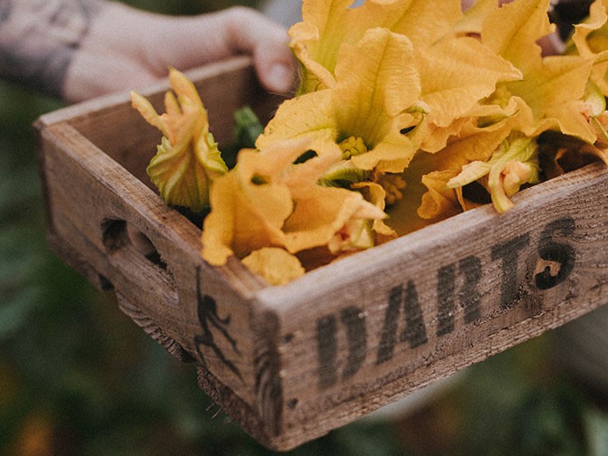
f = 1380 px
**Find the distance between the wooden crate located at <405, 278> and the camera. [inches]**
29.6 in.

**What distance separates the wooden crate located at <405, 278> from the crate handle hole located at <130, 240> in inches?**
7.5 in.

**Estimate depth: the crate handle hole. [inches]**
33.0 in.

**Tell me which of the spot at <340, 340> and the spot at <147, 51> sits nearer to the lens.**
The spot at <340, 340>.

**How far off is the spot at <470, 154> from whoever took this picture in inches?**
31.5 in.

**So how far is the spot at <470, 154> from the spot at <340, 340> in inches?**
5.4 in.

